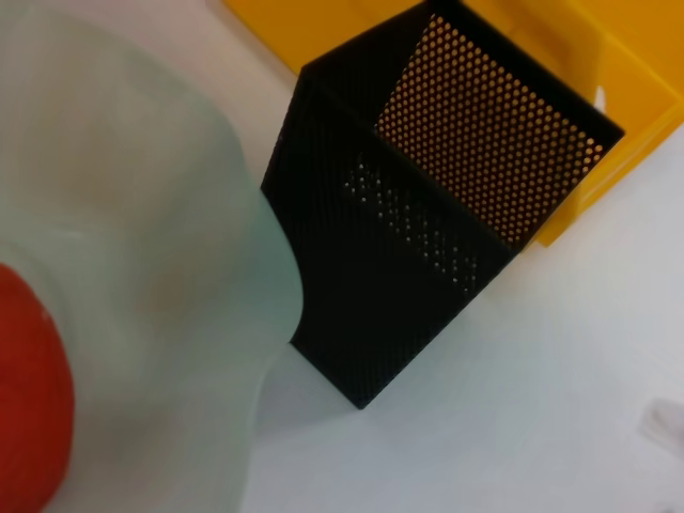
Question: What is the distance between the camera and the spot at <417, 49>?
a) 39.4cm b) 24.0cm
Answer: b) 24.0cm

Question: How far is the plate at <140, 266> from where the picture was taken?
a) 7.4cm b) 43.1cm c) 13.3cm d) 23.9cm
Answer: d) 23.9cm

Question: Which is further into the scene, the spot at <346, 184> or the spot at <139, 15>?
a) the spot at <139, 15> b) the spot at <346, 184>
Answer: a) the spot at <139, 15>

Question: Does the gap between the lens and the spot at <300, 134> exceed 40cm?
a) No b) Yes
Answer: a) No

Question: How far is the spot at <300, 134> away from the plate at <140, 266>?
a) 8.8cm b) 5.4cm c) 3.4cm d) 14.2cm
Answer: a) 8.8cm

